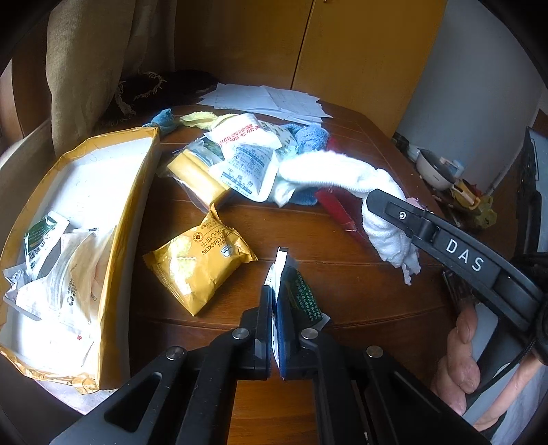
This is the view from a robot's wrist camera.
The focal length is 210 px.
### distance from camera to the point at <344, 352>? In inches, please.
about 2.8 in

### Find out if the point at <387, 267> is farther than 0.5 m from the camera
no

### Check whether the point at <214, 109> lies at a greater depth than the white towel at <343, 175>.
yes

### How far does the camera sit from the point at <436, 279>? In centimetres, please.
about 22.0 cm

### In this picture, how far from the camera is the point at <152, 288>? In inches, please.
about 6.0 in

